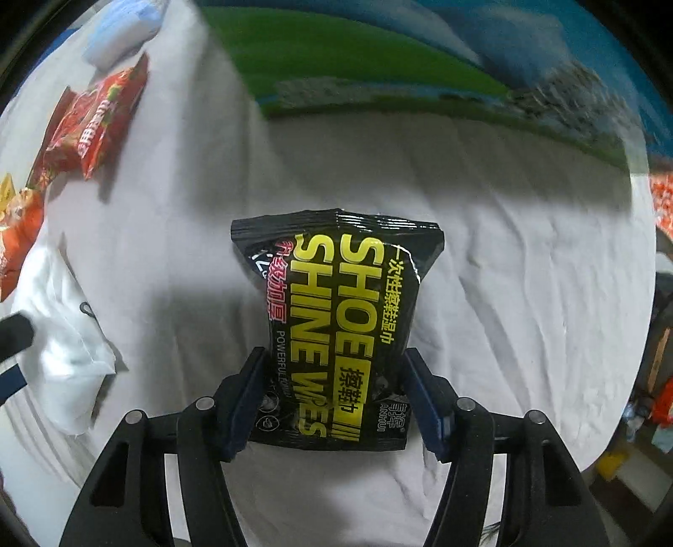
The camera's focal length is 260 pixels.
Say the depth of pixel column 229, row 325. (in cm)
10.3 cm

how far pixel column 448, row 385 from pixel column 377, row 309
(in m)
0.036 m

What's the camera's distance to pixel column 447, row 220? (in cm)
10.1 cm

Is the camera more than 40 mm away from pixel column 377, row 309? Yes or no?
yes

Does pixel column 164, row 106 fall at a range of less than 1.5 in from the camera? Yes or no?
no

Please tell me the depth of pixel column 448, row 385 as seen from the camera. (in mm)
77 mm

